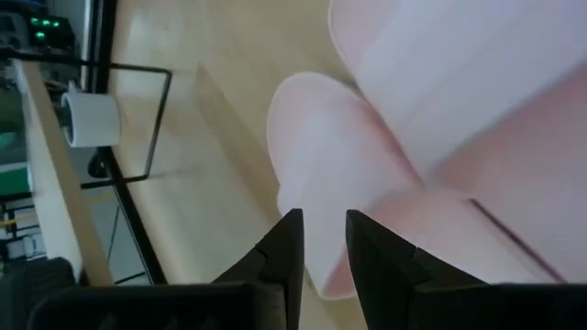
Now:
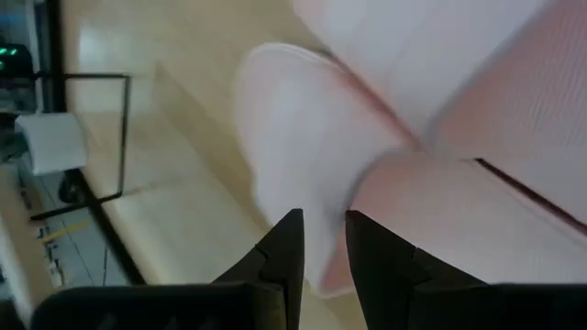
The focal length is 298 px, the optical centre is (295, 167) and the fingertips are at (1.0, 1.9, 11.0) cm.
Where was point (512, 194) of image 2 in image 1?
[496, 235]
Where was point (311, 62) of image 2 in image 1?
[340, 96]
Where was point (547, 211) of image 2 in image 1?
[523, 253]
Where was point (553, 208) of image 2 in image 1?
[528, 251]
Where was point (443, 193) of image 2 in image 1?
[439, 225]
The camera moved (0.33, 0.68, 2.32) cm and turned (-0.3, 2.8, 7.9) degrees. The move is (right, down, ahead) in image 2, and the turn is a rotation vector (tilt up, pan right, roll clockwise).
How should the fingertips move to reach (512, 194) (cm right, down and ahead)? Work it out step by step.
Same point in image 1: (496, 235)
Lens distortion: small
With the camera's turn undone = (496, 235) rotated by (0.3, -2.8, -7.9) degrees = (482, 205)
Disparity in x = 482 − 512 = -30 px
Pixels from centre = 482 − 295 = 187 px
Depth = (focal length × move right − pixels from centre × move ahead) ÷ disparity = (298 × 0.33 − 187 × 2.32) ÷ (-30) = (98.34 − 433.84) ÷ (-30) = -335.5 ÷ (-30) = 11.2 cm
Right of the camera = (x − centre x) × depth ÷ focal length = (512 − 295) × 11.2 ÷ 298 = 8.2 cm
Down from the camera = (y − centre y) × depth ÷ focal length = (194 − 167) × 11.2 ÷ 298 = 1.0 cm
Offset = (right, down, depth) − fingertips = (8.2, 1.0, 11.2) − (1.0, 1.9, 11.0) = (7.2, -0.9, 0.2) cm
Between the fingers? no
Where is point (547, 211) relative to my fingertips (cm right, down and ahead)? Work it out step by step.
Same point in image 1: (523, 253)
Lens distortion: small
With the camera's turn undone = (523, 253) rotated by (0.3, -2.8, -7.9) degrees = (510, 218)
Disparity in x = 510 − 547 = -37 px
Pixels from centre = 510 − 295 = 215 px
Depth = (focal length × move right − pixels from centre × move ahead) ÷ disparity = (298 × 0.33 − 215 × 2.32) ÷ (-37) = (98.34 − 498.8) ÷ (-37) = -400.46 ÷ (-37) = 10.8 cm
Right of the camera = (x − centre x) × depth ÷ focal length = (547 − 295) × 10.8 ÷ 298 = 9.1 cm
Down from the camera = (y − centre y) × depth ÷ focal length = (211 − 167) × 10.8 ÷ 298 = 1.6 cm
Offset = (right, down, depth) − fingertips = (9.1, 1.6, 10.8) − (1.0, 1.9, 11.0) = (8.1, -0.3, -0.2) cm
Between the fingers? no
